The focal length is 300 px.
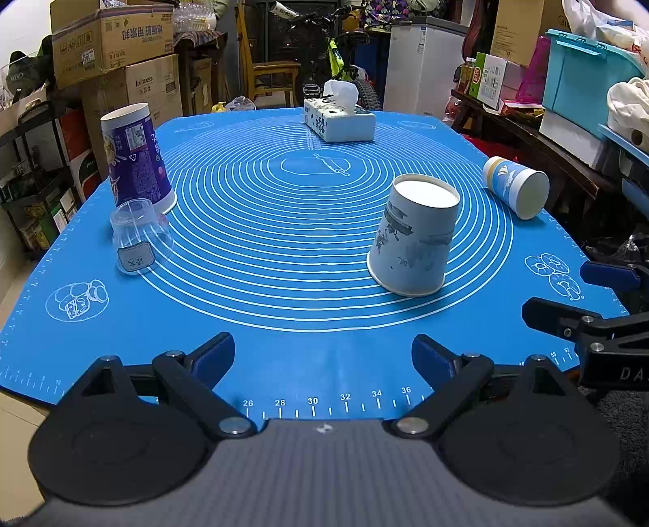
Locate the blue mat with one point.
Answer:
(283, 324)

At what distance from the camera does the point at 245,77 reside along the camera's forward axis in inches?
66.08

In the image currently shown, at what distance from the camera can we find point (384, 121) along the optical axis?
1.910ft

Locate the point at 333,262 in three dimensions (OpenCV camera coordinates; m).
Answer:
(0.007, -0.002, 0.252)

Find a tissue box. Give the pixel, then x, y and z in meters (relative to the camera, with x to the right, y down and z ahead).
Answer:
(338, 118), at (0.021, -0.229, 0.432)

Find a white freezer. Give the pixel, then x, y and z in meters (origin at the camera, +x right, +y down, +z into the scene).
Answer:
(422,65), at (0.478, -0.986, 1.204)

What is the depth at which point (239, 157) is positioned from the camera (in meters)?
0.409

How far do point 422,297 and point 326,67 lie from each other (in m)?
1.507

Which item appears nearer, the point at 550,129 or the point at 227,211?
the point at 227,211

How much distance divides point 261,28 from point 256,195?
9.665 feet

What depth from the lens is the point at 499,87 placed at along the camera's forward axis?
809 mm

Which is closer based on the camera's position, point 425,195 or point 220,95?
point 425,195

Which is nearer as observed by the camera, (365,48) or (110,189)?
(110,189)

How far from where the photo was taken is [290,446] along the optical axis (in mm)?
53

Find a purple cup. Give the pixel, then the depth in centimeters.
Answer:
(135,158), 24.4 centimeters

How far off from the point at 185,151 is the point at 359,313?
1.313ft

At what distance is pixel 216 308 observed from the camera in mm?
210

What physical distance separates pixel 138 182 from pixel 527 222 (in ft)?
1.490

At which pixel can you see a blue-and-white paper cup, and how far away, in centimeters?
[515,187], 30.2 centimeters

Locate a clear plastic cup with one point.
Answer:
(137, 239)

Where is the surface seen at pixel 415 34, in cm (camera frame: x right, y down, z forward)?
(47.0, -119.6, 118.2)

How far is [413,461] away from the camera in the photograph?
48 mm

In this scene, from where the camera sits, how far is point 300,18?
1032 millimetres
